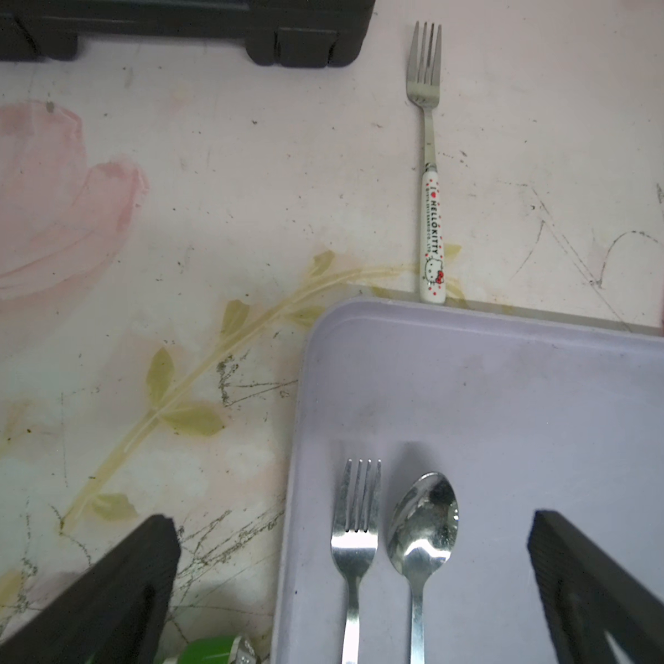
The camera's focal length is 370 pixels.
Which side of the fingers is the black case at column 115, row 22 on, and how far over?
Left by 12.1 centimetres
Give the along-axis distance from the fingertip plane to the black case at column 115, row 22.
17.1 centimetres
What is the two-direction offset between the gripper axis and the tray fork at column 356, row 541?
Right by 0.1 centimetres, then down by 8.7 centimetres
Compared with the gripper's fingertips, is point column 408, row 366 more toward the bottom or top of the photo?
Top
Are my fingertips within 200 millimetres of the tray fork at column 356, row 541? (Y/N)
Y
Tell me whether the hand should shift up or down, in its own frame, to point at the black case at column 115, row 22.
Up
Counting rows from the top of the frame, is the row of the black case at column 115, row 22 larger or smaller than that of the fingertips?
Smaller
